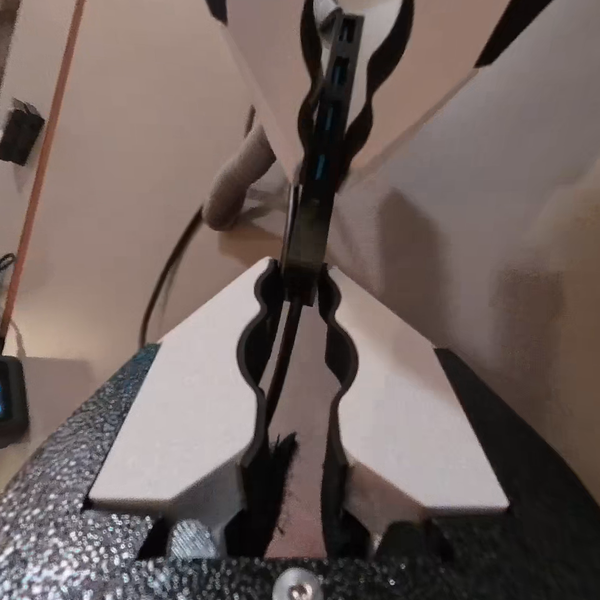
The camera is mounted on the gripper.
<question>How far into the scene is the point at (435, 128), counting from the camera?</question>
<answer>Approximately 7.5 in.</answer>
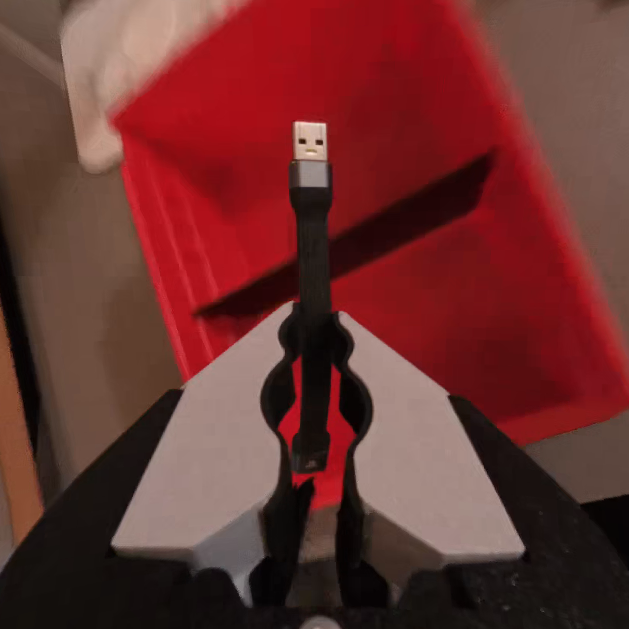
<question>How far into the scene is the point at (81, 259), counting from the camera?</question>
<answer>Approximately 17.3 in.</answer>
